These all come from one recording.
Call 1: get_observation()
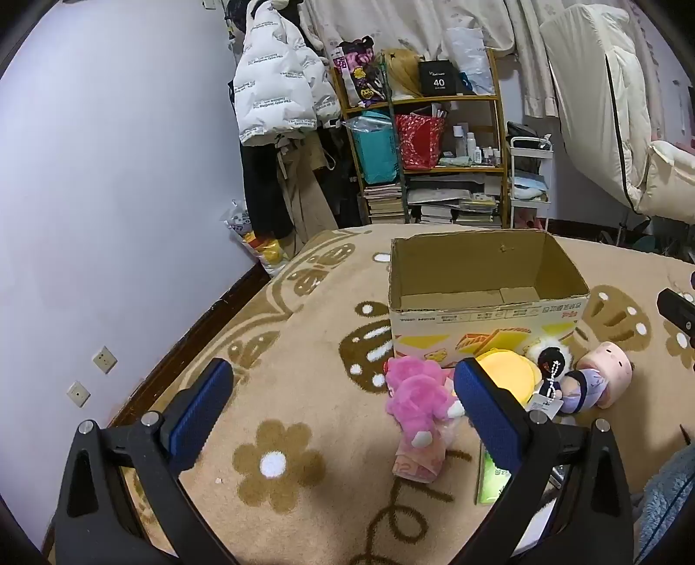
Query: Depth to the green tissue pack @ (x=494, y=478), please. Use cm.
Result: About 17.0 cm.
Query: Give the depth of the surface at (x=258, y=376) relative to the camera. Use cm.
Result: About 35.8 cm.
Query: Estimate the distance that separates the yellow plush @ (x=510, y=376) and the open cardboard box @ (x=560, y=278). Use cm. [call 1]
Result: About 16.1 cm.
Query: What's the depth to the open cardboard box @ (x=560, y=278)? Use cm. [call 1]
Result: About 27.5 cm.
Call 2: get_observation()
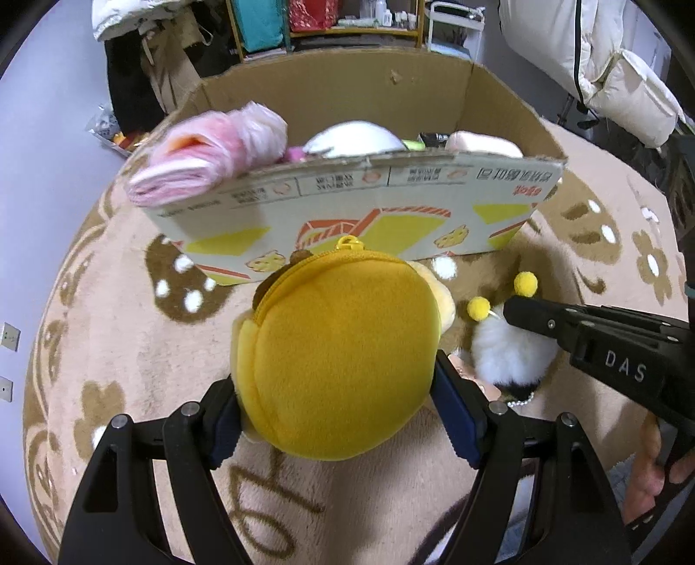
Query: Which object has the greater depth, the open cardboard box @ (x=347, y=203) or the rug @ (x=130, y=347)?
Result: The rug.
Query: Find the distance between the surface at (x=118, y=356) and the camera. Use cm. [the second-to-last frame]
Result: About 77.2 cm.
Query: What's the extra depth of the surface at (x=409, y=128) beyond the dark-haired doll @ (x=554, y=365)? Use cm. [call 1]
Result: About 74.8 cm.
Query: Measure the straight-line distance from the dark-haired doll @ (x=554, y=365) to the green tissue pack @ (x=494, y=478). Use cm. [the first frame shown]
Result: About 13.6 cm.
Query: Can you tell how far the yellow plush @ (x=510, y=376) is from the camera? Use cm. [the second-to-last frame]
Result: About 23.4 cm.
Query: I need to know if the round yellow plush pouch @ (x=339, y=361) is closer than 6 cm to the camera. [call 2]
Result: No.
